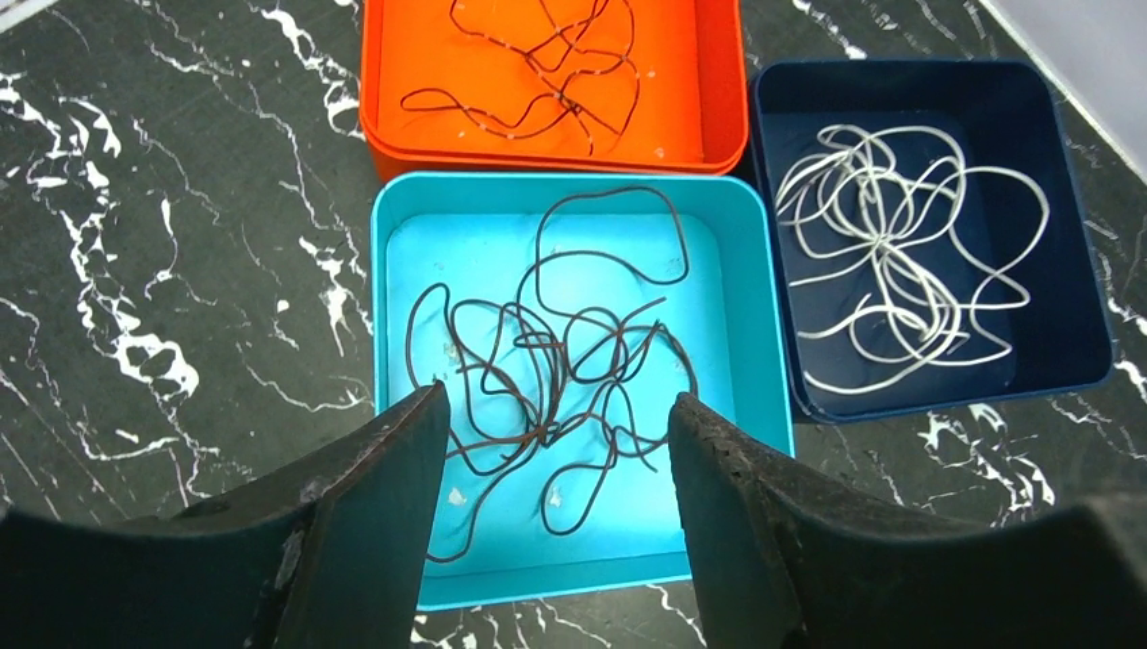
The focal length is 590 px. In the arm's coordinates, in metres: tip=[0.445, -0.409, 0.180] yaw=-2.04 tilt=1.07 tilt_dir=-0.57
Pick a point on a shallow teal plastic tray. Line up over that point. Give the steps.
Shallow teal plastic tray: at (456, 219)
Where the gripper would land: (502, 418)
Gap right in the picture ≈ -0.027 m
Gap up in the picture ≈ 0.104 m
Picture right, in the arm's axes = (cos(yaw), sin(yaw)) = (cos(-2.04), sin(-2.04)) = (-0.452, -0.892)
Picture up, in the arm's axes = (-sin(yaw), cos(yaw)) = (0.892, -0.452)
Move = gap right · picture right + gap up · picture up = -0.027 · (-0.452, -0.892) + 0.104 · (0.892, -0.452) = (0.105, -0.023) m
Goal = tip + move = (0.445, -0.409) + (0.105, -0.023) = (0.550, -0.432) m
Length of the move = √(0.105² + (-0.023)²) = 0.107 m
Already lined up (within 0.02 m)? 0.107 ≥ 0.02, so no
